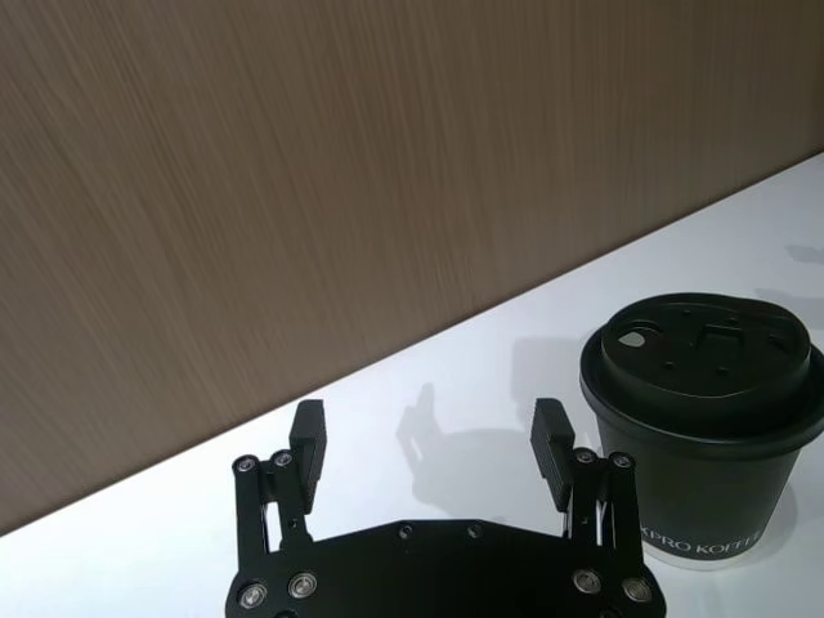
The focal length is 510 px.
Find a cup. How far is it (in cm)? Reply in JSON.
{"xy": [702, 385], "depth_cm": 17.8}
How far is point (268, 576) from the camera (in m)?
0.10
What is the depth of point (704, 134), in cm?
51.0
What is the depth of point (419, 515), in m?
0.30
